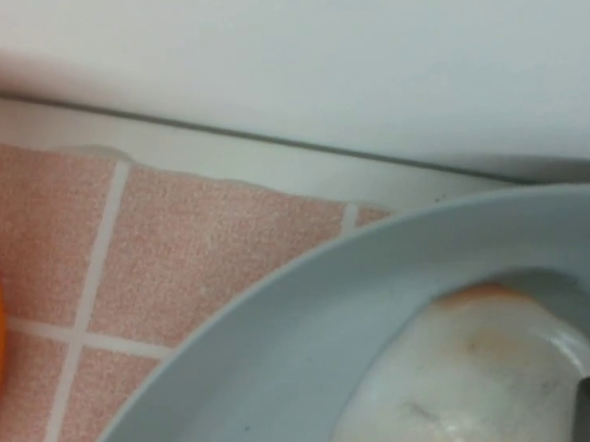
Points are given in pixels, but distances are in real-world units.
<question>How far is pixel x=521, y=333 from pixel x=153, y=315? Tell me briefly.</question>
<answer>From pixel x=521, y=333 to pixel x=153, y=315 it is 0.071 meters.</answer>
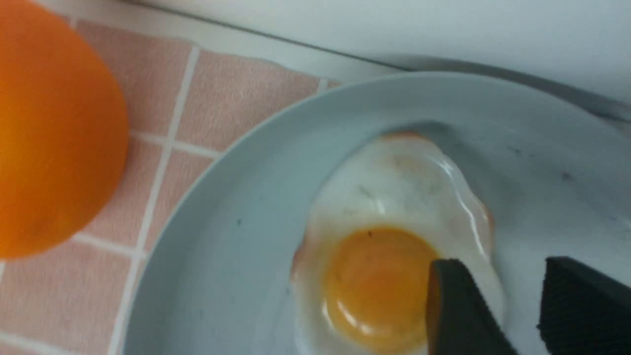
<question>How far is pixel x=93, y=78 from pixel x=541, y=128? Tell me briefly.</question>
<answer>From pixel x=93, y=78 to pixel x=541, y=128 it is 0.136 meters.</answer>
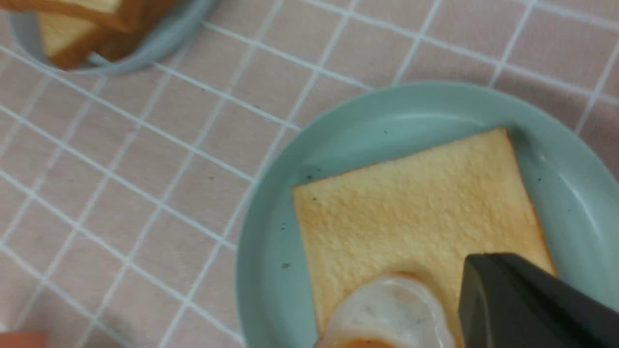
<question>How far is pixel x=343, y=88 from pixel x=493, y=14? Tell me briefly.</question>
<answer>From pixel x=343, y=88 to pixel x=493, y=14 it is 0.095 meters.</answer>
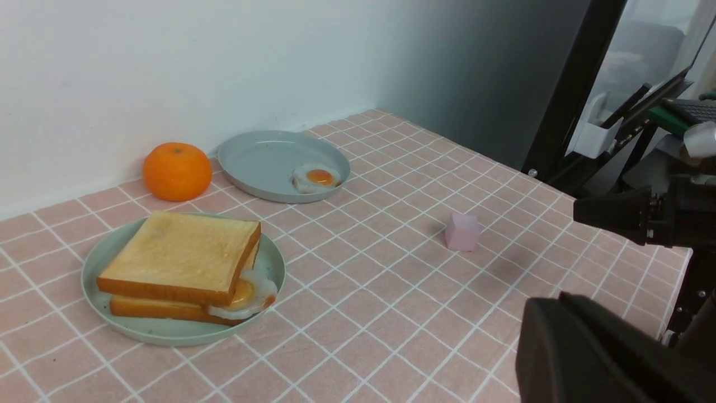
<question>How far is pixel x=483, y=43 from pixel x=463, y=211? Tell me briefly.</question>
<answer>From pixel x=483, y=43 to pixel x=463, y=211 it is 0.703 meters.</answer>
